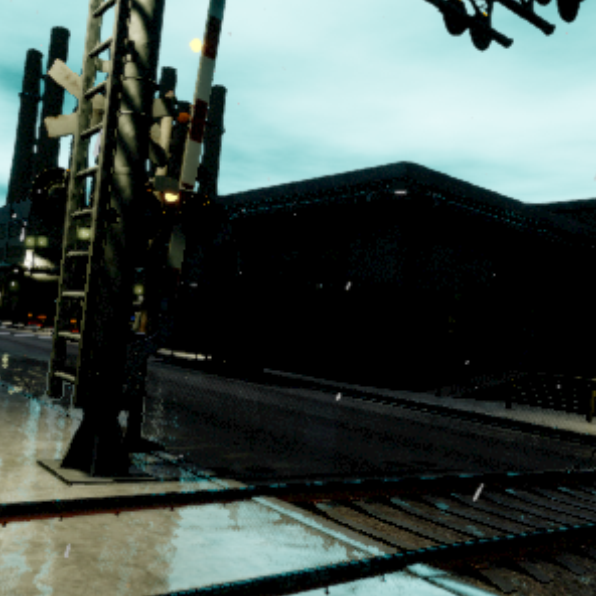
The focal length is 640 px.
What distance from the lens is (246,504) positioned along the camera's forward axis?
692cm

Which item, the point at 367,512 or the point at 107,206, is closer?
the point at 107,206

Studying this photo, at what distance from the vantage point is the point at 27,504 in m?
5.26

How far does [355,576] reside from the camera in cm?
516

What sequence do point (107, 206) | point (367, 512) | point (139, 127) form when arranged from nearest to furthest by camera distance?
point (107, 206) < point (139, 127) < point (367, 512)

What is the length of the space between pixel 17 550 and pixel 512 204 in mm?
36175

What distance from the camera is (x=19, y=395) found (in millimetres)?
12775

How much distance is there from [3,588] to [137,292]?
2701 inches

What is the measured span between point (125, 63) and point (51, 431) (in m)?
5.49

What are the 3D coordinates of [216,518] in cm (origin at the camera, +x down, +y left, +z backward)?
(220, 85, -622)

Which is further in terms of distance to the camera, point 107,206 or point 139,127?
point 139,127

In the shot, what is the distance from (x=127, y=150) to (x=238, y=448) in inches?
251

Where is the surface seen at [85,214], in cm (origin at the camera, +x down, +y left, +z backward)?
(-93, 244, -704)

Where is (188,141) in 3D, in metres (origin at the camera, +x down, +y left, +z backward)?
(-2.29, 1.71, -9.60)

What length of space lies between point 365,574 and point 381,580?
129 millimetres

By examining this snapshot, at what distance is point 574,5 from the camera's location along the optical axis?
40.4 ft

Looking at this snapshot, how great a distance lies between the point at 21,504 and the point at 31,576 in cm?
123

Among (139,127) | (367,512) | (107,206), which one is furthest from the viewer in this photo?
(367,512)

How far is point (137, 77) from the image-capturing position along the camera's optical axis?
7.29m

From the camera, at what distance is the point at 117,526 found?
549 cm

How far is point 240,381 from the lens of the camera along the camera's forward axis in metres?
27.8

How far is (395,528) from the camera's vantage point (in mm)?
7464
